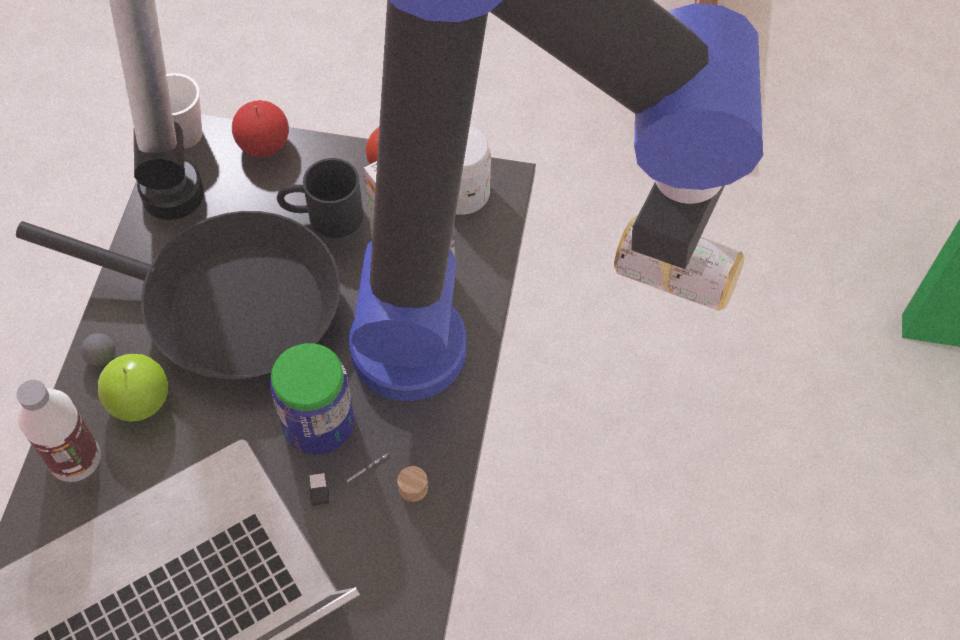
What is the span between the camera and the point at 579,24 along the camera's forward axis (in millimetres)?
942

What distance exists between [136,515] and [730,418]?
55.07 inches

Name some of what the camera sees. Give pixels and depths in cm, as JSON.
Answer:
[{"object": "ball", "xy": [98, 350], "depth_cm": 145.3}, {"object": "plug", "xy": [318, 490], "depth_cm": 139.3}]

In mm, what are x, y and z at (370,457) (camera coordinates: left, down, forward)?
(127, 160, 1426)

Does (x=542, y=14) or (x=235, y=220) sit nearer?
(x=542, y=14)

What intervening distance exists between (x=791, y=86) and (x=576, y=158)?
1.842 feet

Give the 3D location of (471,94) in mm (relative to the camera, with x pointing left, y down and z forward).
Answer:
(7, -194, 1058)

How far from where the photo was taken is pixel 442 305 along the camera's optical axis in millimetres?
1362

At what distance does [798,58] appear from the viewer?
2.944m

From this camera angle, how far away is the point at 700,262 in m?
1.245

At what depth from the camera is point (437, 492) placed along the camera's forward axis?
1405mm

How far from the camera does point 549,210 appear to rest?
2710mm

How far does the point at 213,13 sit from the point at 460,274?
1.717m

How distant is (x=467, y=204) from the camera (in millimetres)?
1578

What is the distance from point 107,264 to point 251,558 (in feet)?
1.365

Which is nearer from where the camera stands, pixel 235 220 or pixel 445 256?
pixel 445 256

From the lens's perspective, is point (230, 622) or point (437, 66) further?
point (230, 622)

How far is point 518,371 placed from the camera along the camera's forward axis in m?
2.505
